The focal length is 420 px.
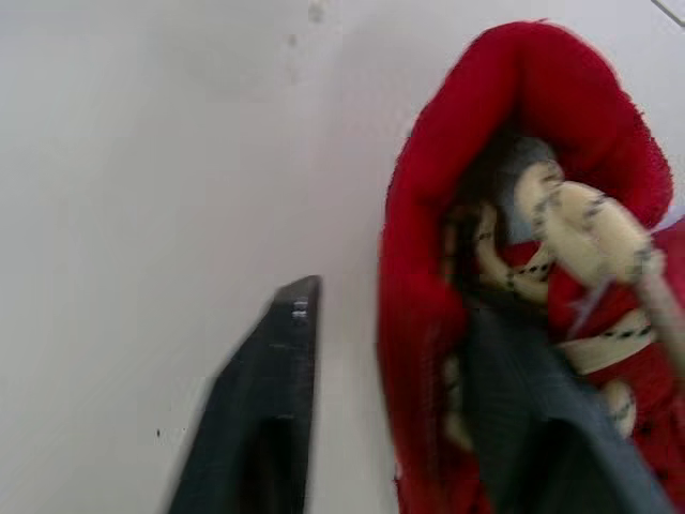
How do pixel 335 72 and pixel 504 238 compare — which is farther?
pixel 335 72

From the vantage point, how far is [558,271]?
76 mm

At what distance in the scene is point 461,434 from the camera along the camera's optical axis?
0.08 meters

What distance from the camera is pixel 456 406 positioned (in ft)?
0.26

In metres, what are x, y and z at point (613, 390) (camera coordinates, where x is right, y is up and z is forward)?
(0.046, -0.023, 0.070)

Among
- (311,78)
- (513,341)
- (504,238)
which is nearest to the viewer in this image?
(513,341)

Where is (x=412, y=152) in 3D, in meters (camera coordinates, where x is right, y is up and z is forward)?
(0.014, 0.021, 0.088)

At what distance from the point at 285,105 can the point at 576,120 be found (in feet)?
0.26

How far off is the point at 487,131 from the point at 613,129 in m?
0.02

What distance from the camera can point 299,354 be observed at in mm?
67

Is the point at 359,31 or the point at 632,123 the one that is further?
the point at 359,31

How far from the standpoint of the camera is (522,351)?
0.07m

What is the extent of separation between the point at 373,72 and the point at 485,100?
5.7 centimetres

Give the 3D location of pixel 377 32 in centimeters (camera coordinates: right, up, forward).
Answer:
(1.1, 7.0, 13.2)

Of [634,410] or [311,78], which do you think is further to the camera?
[311,78]

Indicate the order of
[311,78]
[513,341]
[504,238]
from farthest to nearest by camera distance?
[311,78]
[504,238]
[513,341]

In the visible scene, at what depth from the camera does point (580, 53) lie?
7.9 centimetres

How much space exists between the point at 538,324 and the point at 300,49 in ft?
0.35

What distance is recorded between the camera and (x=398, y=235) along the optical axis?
0.09m

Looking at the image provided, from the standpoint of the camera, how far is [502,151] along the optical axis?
0.314 feet

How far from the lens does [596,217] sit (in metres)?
0.07

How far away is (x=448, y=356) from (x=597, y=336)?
0.03 m

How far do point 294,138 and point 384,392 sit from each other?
77mm
